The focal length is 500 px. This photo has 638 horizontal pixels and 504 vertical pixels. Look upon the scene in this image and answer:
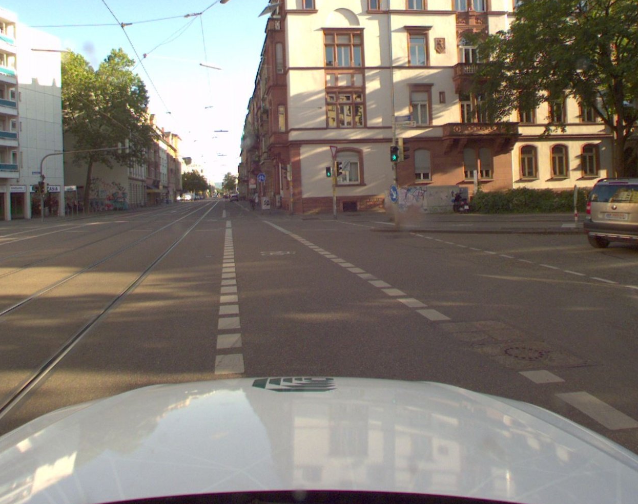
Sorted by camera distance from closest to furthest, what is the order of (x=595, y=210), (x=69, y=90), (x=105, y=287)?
(x=105, y=287), (x=595, y=210), (x=69, y=90)

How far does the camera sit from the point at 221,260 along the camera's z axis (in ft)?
36.6

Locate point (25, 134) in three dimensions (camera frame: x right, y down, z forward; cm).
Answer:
(-2764, -1082, 4396)

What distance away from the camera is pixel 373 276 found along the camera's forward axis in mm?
8819

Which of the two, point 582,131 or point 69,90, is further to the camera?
point 69,90

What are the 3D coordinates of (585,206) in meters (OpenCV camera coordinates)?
(6.18, -1.09, 11.97)

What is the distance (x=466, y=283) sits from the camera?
26.9 ft

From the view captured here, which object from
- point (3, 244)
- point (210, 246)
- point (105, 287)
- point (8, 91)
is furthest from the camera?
point (8, 91)

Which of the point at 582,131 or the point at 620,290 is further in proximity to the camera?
the point at 582,131

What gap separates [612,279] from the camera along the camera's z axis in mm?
8537

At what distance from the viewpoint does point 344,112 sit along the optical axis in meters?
33.1

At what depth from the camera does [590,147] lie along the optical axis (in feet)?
122

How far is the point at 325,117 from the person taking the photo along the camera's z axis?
3261cm

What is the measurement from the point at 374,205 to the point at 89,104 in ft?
120

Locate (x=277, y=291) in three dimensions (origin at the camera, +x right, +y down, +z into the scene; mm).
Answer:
(-647, 567, 7600)

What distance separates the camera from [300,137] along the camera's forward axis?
106 ft

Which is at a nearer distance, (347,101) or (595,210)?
(595,210)

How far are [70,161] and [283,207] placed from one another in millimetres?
39405

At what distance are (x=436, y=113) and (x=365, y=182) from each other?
22.5ft

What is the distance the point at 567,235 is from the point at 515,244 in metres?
2.69

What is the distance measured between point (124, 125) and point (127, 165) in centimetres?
478

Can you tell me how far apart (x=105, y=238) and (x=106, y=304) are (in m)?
13.0

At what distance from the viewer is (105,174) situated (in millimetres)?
63578
